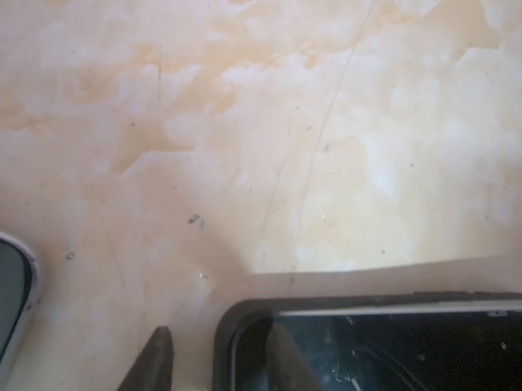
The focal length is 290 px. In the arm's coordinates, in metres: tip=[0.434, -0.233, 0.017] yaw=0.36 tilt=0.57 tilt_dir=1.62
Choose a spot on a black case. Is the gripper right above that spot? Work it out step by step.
Black case: pixel (221, 371)
Where the gripper would land: (212, 340)
Gap right in the picture ≈ 0.002 m
Gap up in the picture ≈ -0.009 m
Picture right, in the arm's axes = (cos(yaw), sin(yaw)) = (cos(0.36), sin(0.36)) = (0.936, 0.352)
Picture up, in the arm's axes = (-sin(yaw), cos(yaw)) = (-0.352, 0.936)
Move = gap right * picture right + gap up * picture up = 0.002 * (0.936, 0.352) + (-0.009) * (-0.352, 0.936) = (0.005, -0.008) m
New position = tip + move = (0.434, -0.233) + (0.005, -0.008) = (0.439, -0.241) m
Distance to move = sqrt(0.005^2 + (-0.008)^2) = 0.009 m
Lined up (within 0.02 m)? 0.009 < 0.02, so yes
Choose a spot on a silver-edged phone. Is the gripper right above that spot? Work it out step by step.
Silver-edged phone: pixel (449, 371)
Where the gripper would land: (212, 340)
Gap right in the picture ≈ 0.089 m
Gap up in the picture ≈ -0.016 m
Picture right, in the arm's axes = (cos(yaw), sin(yaw)) = (cos(0.36), sin(0.36)) = (0.936, 0.352)
Picture up, in the arm's axes = (-sin(yaw), cos(yaw)) = (-0.352, 0.936)
Move = gap right * picture right + gap up * picture up = 0.089 * (0.936, 0.352) + (-0.016) * (-0.352, 0.936) = (0.089, 0.016) m
New position = tip + move = (0.434, -0.233) + (0.089, 0.016) = (0.523, -0.217) m
Distance to move = sqrt(0.089^2 + 0.016^2) = 0.090 m
Lined up (within 0.02 m)? 0.090 >= 0.02, so no
